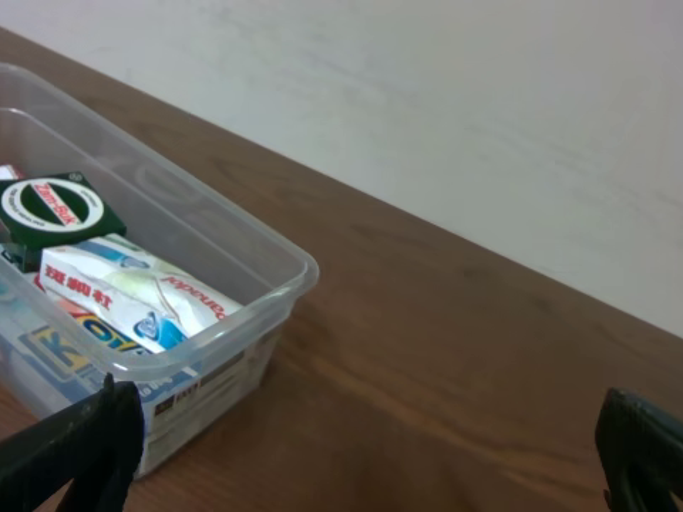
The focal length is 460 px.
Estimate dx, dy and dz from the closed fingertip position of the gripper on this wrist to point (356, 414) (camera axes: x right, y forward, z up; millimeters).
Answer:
(5, 224, -75)

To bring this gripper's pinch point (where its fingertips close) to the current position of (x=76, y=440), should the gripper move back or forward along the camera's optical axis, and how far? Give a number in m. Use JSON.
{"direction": "back", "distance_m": 0.023}

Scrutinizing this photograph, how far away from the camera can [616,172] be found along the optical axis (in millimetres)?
523

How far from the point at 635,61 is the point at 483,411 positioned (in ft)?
1.34

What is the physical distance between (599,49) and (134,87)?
63.5cm

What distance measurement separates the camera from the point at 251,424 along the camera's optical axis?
289 mm

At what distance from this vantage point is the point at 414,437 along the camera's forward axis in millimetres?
316

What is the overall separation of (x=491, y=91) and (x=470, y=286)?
9.20 inches

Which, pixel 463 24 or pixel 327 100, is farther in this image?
pixel 327 100

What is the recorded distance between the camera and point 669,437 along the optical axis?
7.5 cm

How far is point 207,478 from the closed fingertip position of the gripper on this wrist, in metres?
0.20

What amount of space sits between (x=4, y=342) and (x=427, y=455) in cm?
25.4

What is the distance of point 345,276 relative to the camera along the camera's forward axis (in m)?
0.46

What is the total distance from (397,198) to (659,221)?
323 mm

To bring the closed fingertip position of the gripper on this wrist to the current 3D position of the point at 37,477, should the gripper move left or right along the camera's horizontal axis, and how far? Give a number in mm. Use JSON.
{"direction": "left", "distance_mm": 46}

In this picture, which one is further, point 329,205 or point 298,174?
point 298,174

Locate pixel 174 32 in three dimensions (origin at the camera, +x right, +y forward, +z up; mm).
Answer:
(-231, 651, 312)

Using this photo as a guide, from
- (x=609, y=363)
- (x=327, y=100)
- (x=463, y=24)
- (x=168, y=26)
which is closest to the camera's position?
(x=609, y=363)

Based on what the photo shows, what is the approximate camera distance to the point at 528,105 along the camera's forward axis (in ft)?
1.74

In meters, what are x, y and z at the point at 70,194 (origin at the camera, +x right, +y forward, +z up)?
(-0.184, 0.325, 0.042)

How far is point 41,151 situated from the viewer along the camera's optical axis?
0.38 metres

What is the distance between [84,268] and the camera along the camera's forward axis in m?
0.28

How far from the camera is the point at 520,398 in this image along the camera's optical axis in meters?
0.38

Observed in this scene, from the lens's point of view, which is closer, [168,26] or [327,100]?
[327,100]

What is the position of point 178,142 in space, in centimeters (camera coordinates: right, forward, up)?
(-20.5, 59.7, 14.4)

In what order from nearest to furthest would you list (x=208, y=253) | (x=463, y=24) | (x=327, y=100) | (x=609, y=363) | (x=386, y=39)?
(x=208, y=253)
(x=609, y=363)
(x=463, y=24)
(x=386, y=39)
(x=327, y=100)

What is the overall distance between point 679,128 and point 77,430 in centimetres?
60.8
